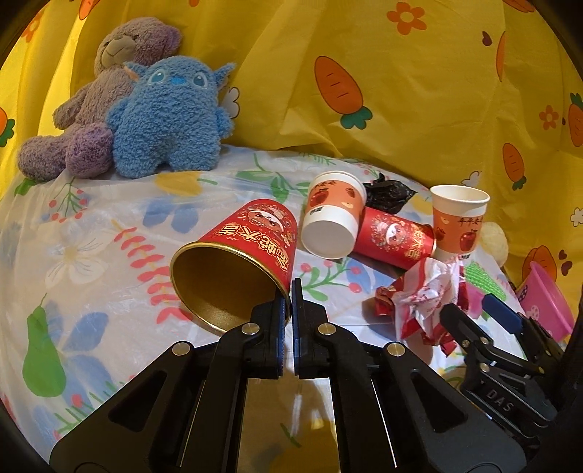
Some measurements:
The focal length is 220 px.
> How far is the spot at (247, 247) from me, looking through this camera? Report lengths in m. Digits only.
0.104
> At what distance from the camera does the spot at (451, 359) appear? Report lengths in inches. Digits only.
6.0
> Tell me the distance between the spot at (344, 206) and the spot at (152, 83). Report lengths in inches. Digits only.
12.1
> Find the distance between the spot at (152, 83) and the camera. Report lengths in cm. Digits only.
21.6
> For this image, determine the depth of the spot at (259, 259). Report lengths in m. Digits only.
0.101
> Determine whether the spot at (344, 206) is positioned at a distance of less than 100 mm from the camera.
No
